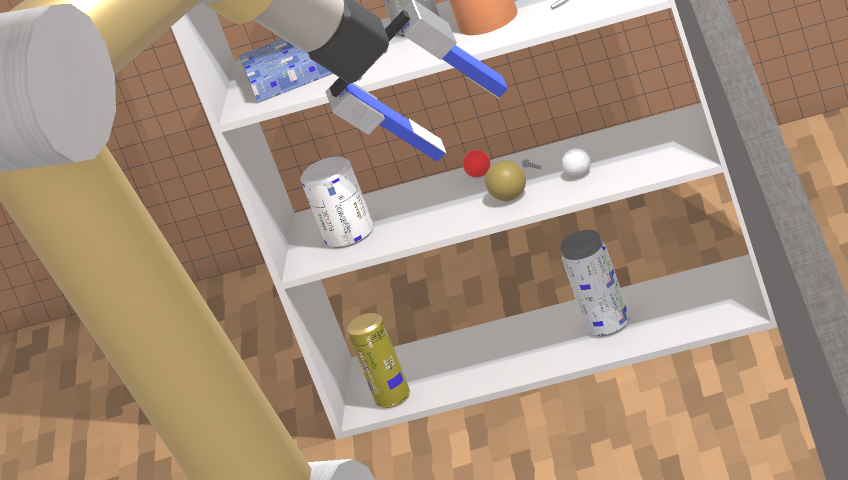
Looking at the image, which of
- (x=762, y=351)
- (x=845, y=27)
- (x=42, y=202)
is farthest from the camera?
(x=845, y=27)

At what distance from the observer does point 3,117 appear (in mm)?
1995

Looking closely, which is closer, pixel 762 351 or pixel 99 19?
pixel 99 19

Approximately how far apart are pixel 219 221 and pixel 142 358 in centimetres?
273.4

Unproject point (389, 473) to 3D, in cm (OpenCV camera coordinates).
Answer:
(-4.8, 32.4, 422.5)

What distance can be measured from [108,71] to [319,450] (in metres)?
2.312

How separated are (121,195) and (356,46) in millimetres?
544

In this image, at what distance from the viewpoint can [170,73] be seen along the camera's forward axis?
15.649ft

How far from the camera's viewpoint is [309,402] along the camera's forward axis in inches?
176.15

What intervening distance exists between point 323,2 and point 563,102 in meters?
2.203

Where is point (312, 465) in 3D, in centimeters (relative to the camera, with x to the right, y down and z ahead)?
(-8.5, 17.2, 232.2)

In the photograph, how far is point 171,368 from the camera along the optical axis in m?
2.173

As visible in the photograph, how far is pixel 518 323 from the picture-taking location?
445.5 centimetres

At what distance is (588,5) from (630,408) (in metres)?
0.556

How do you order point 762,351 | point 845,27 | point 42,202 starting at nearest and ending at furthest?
point 42,202
point 762,351
point 845,27

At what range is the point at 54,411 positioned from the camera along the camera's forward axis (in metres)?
4.711

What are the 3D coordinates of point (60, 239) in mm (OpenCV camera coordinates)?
(-249, 0, 2088)

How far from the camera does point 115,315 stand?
2.135 meters

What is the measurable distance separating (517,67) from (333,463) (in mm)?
2467

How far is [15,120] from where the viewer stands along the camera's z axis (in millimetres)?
1992

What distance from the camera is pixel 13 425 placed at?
4.715 meters

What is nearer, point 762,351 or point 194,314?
point 194,314
